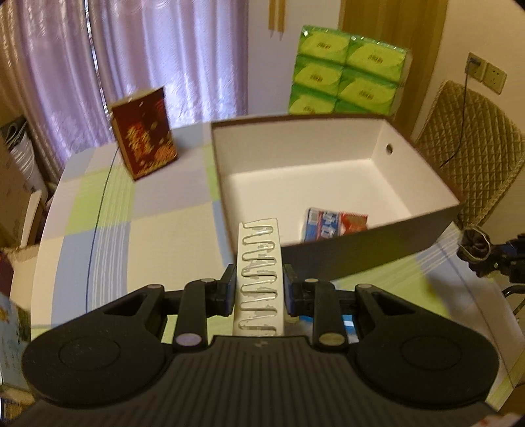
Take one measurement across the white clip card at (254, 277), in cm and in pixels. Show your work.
True size ≈ 2.4 cm
Opposite edges: (236, 277), (282, 277)
Size in the image = 282 − 236 = 46 px
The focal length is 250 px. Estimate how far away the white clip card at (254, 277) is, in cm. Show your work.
Distance from the camera = focal length × true size ÷ size in the image = 250 × 2.4 ÷ 46 = 13.0 cm
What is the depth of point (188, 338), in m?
0.061
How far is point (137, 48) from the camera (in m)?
0.935
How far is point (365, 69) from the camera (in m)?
0.439
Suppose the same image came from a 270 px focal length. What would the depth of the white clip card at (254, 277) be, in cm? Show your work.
Distance from the camera = focal length × true size ÷ size in the image = 270 × 2.4 ÷ 46 = 14.1 cm
